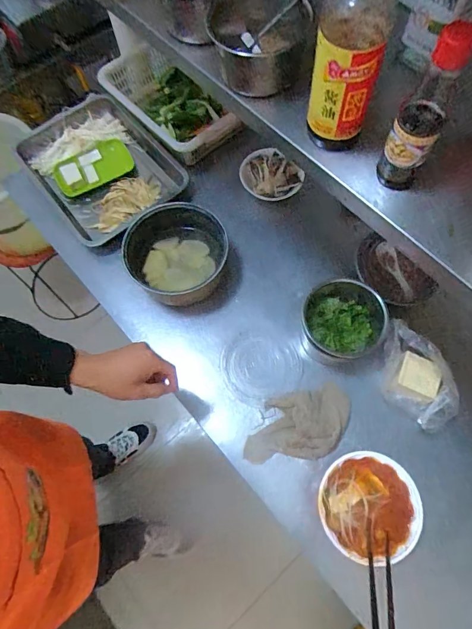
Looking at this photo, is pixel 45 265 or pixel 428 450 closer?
pixel 428 450

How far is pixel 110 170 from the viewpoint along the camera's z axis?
3.202ft

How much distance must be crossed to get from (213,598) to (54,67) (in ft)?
5.700

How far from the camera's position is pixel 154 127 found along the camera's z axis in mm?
926

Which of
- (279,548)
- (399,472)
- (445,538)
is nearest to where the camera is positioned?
(399,472)

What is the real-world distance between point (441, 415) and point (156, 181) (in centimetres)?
80.5

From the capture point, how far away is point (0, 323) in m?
0.495

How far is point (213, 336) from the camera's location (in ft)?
2.697

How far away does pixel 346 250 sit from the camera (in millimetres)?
842

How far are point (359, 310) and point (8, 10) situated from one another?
3.829ft

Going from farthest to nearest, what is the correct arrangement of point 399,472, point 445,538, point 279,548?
point 279,548 → point 445,538 → point 399,472

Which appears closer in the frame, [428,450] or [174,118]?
[428,450]

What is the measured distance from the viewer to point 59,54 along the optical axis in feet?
3.694

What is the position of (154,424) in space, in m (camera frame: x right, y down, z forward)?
(-0.305, 0.412, 1.472)

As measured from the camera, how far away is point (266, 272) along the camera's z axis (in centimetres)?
86.9

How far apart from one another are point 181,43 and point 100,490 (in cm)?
135.9

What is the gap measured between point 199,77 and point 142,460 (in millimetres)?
1280

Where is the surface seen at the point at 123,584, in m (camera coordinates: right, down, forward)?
(-0.369, 0.886, 1.286)

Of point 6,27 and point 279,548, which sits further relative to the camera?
point 279,548

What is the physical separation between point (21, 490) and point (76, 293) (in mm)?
1068

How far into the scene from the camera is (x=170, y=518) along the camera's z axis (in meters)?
1.375

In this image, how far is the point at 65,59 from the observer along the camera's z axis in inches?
44.92

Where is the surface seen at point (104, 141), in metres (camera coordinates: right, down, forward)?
(-0.325, -0.430, 0.974)
